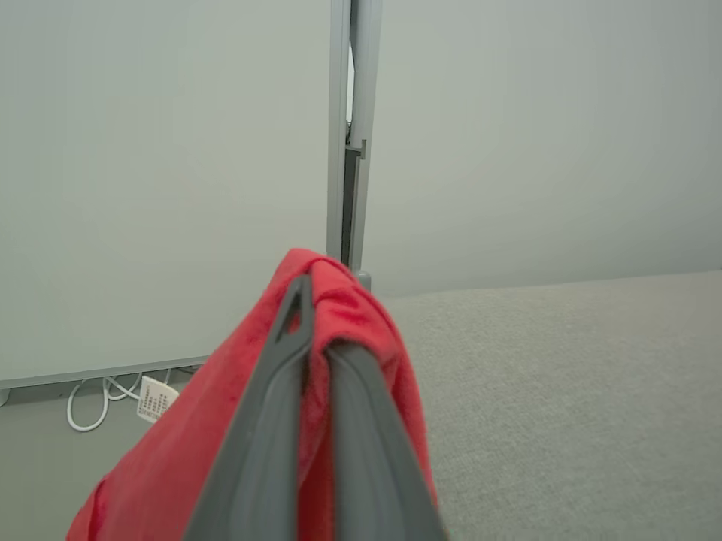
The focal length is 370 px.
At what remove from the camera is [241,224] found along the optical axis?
2.112 ft

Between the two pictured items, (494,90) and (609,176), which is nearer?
(494,90)

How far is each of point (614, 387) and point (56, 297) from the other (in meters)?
0.80

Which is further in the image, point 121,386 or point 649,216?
point 649,216

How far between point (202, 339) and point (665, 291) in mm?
752

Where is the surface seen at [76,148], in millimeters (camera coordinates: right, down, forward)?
(-434, -188, 508)

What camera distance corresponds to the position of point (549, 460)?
25.8 cm

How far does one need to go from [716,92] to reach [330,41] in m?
0.86

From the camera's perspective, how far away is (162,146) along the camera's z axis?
547 millimetres

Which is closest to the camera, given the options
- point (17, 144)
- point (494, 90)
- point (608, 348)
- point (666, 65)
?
point (608, 348)

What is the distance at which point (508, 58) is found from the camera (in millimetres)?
657

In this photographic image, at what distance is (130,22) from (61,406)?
72.9cm

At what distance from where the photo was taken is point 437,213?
762 millimetres

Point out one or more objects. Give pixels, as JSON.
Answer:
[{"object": "red cloth", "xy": [180, 466]}]

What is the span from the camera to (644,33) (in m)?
0.71

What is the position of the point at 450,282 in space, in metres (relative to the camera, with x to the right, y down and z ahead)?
(0.197, 0.026, 0.853)

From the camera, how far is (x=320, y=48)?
1.844 feet

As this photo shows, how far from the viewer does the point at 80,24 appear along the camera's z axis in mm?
447
